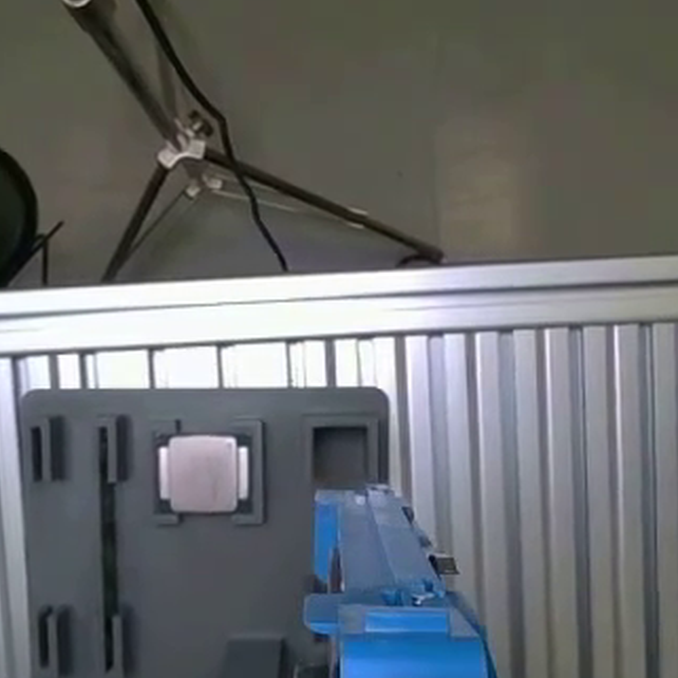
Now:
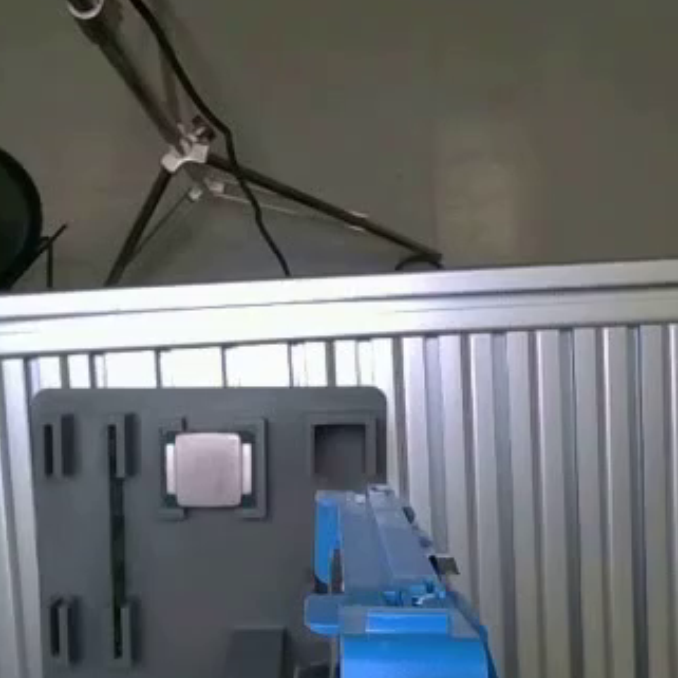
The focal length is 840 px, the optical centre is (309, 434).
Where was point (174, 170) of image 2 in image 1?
[171, 165]
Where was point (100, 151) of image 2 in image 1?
[96, 147]
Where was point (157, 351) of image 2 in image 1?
[150, 350]
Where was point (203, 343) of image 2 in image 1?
[199, 342]
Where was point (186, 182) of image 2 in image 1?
[184, 179]
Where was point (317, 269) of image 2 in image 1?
[317, 266]
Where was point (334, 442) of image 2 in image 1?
[334, 445]
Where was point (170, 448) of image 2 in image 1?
[163, 452]
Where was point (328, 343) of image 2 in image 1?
[328, 342]
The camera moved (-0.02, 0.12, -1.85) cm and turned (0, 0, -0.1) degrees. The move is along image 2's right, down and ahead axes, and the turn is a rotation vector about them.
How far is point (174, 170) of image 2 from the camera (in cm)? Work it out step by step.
Match in image 1: (171, 165)
Lens distortion: small
Corrected for the turn = (171, 165) rotated by (0, 0, 0.1) degrees = (171, 165)
Disparity in y = 165 − 170 = -5 px, too small to triangulate
Estimated depth ≈ 92.9 cm
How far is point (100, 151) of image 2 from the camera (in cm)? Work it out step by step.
Match in image 1: (96, 147)
Lens distortion: small
Corrected for the turn = (96, 147) rotated by (0, 0, 0.1) degrees = (97, 147)
Disparity in y = 147 − 151 = -4 px, too small to triangulate
Estimated depth ≈ 124.9 cm
